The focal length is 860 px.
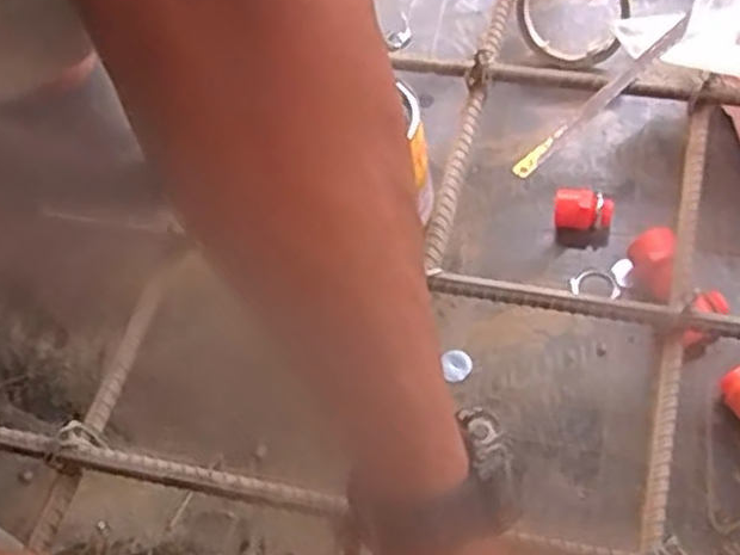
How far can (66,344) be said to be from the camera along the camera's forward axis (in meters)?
0.622

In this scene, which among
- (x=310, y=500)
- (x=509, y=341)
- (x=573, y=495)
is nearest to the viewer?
(x=310, y=500)

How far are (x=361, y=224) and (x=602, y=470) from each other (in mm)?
295

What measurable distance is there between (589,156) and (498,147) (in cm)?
7.0

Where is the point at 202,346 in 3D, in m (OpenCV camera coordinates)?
(-0.113, 0.047, 0.614)

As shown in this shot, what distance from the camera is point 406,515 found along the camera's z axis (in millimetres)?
358

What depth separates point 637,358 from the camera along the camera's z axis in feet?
1.783

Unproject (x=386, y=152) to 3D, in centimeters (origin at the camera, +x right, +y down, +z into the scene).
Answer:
(0.6, -4.4, 29.9)

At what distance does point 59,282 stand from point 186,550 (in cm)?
22.0

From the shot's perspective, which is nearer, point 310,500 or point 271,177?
point 271,177

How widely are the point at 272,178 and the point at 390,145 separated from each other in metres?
0.043

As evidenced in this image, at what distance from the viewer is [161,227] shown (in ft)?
2.083

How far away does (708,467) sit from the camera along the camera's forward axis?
0.502m

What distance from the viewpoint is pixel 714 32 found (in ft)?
1.940

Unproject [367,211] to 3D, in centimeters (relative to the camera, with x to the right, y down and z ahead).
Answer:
(0.0, -2.3, 29.6)

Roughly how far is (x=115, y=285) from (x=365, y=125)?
0.386 metres

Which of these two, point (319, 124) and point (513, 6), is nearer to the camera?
point (319, 124)

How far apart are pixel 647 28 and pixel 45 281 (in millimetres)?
463

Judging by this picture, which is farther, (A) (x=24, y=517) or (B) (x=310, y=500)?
(A) (x=24, y=517)

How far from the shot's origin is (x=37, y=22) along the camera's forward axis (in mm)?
420

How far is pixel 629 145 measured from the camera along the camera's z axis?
64.2 cm

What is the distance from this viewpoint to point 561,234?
600 mm

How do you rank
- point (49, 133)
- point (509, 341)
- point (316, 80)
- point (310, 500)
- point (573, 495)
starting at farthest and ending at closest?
point (49, 133)
point (509, 341)
point (573, 495)
point (310, 500)
point (316, 80)
